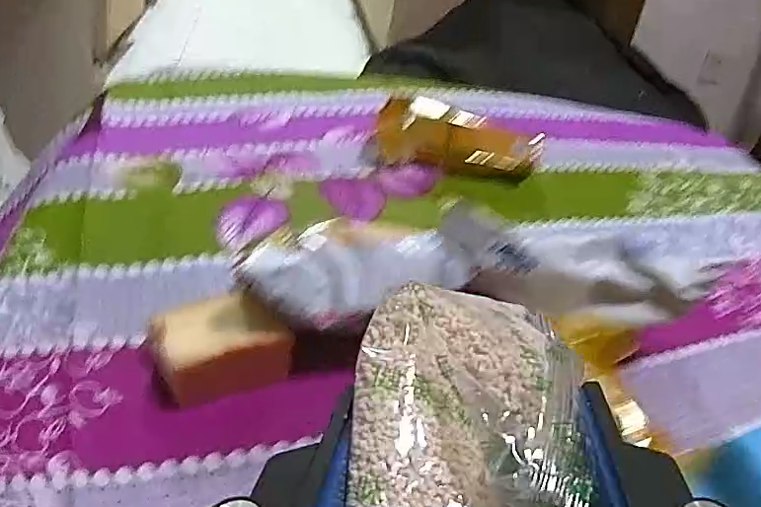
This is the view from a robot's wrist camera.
Is the breadth of the orange box at (458, 144) smaller than 90mm? (Y/N)
Answer:
Y
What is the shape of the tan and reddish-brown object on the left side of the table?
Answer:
It is shaped like a rectangular block.
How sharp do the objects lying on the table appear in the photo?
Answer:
Blurry, as if from motion
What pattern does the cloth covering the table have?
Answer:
Colourful stripes with floral designs
what length is the orange box at (458, 144)
Give it in mm. Just the number.
Answer:
109
